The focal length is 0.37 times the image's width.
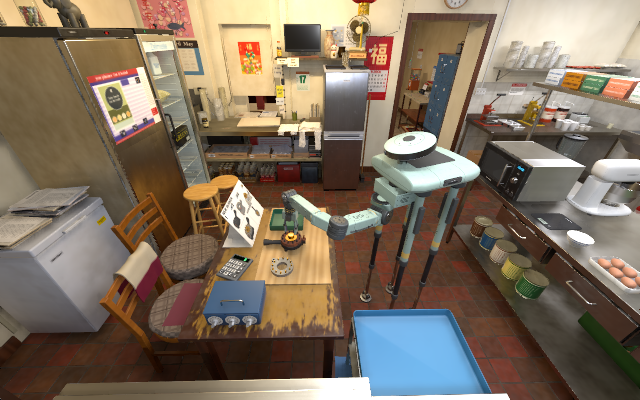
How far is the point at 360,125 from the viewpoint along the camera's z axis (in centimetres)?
310.1

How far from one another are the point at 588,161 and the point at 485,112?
1.80 m

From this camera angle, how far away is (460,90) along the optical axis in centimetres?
372.4

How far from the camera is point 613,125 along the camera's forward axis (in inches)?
134.66

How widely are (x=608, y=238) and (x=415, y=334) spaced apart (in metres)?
1.41

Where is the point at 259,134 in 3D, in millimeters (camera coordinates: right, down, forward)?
(-771, -835, 3216)

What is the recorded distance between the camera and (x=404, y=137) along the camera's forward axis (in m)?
1.26

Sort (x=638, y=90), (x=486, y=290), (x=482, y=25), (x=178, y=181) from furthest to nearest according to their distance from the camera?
(x=482, y=25) → (x=178, y=181) → (x=486, y=290) → (x=638, y=90)

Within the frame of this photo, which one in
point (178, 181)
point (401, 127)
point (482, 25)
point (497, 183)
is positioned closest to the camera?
point (497, 183)

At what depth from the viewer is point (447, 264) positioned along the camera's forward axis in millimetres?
2498

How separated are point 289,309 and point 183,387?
0.57 meters

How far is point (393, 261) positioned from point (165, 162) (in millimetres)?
2379

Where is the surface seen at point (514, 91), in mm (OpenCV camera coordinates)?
(2743, -1530, 3560)

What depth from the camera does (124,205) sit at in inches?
78.34

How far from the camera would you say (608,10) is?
10.108 ft

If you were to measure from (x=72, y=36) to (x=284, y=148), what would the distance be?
2289mm

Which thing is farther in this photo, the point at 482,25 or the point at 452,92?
the point at 452,92

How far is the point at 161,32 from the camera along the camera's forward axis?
90.08 inches

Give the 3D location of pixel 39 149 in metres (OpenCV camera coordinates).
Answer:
(-1.920, -0.346, 1.728)

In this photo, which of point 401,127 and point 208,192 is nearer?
point 208,192

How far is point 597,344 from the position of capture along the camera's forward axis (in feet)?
5.31

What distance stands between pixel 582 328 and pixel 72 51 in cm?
363.3

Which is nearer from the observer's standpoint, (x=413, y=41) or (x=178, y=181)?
(x=178, y=181)
